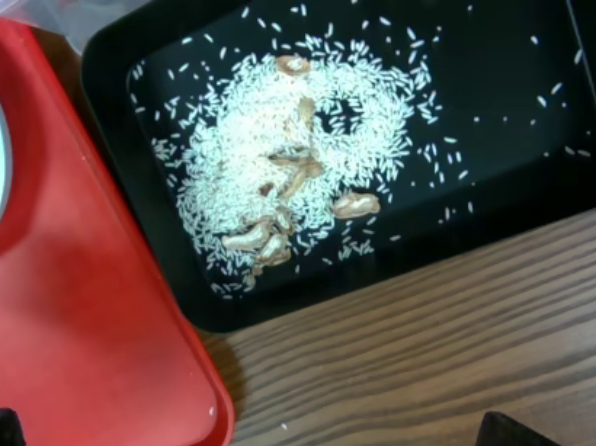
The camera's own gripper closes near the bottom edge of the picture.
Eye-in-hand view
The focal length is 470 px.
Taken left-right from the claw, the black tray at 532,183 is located one hundred sixty-three millimetres to the right.
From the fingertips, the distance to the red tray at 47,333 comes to two hundred ninety-seven millimetres.
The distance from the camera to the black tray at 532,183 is two hundred seventy-one millimetres.
